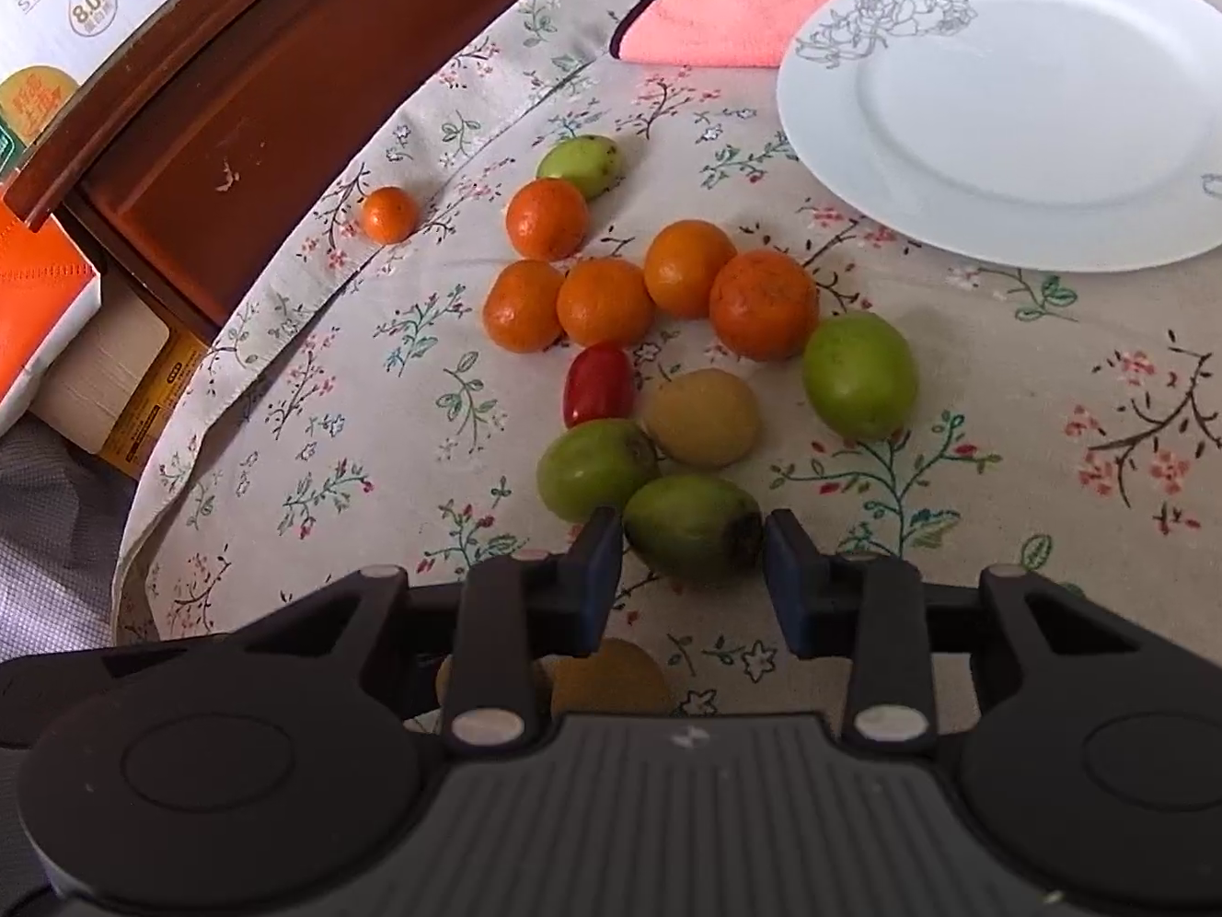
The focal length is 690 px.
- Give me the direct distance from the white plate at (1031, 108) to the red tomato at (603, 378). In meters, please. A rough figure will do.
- 0.18 meters.
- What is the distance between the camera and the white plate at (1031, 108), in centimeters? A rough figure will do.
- 22 centimeters.
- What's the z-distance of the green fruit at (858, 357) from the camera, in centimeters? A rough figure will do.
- 16 centimeters.
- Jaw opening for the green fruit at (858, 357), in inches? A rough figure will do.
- 1 inch.
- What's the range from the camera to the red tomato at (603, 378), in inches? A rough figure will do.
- 8 inches.
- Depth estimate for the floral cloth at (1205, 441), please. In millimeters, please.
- 139 millimeters.
